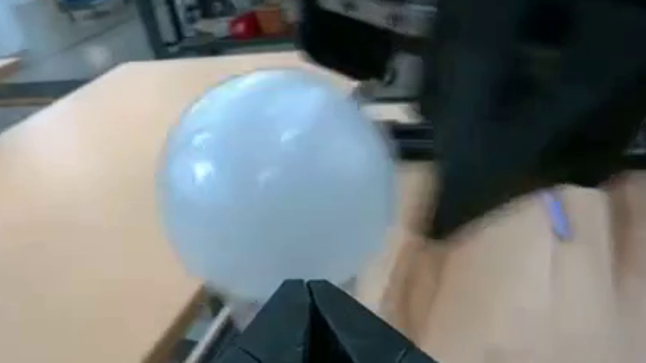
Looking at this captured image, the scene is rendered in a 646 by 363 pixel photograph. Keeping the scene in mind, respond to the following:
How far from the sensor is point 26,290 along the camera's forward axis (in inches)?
21.12

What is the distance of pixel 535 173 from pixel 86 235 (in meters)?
0.60

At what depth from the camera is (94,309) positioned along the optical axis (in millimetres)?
495

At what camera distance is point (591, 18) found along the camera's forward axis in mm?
149

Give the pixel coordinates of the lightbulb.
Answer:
(275, 179)

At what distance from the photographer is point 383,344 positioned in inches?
2.92

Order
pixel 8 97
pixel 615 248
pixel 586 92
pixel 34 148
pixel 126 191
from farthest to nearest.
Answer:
1. pixel 8 97
2. pixel 34 148
3. pixel 126 191
4. pixel 615 248
5. pixel 586 92

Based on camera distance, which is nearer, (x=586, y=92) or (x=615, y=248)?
(x=586, y=92)

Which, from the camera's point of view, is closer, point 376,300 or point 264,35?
point 376,300

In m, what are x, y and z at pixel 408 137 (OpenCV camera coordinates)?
(0.112, -0.058, 0.714)

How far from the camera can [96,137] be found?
2.997ft

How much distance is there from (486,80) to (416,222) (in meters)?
0.43

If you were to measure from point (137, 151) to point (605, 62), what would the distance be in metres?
0.78

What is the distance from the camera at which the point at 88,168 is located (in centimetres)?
79.4

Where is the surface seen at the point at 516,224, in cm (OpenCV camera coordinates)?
(19.3, 4.4, 54.4)

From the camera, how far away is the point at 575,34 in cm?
15.0

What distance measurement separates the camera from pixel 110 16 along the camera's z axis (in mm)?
5084

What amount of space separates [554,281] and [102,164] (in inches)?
26.11
